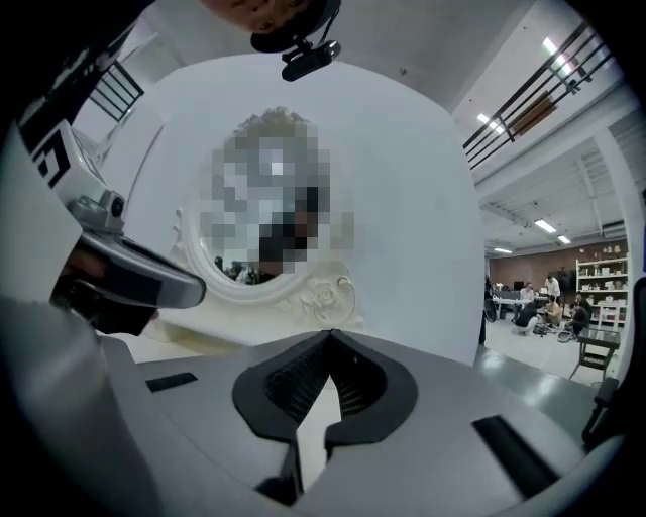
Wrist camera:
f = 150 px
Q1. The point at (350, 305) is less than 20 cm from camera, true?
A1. No.

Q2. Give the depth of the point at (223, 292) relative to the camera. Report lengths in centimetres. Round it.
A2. About 38 cm.

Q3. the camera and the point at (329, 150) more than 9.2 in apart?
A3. Yes.

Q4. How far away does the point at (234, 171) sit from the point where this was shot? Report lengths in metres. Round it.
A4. About 0.44 m.

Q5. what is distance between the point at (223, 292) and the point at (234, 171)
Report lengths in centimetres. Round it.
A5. About 41 cm.

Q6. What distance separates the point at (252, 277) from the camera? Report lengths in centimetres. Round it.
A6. About 41 cm.

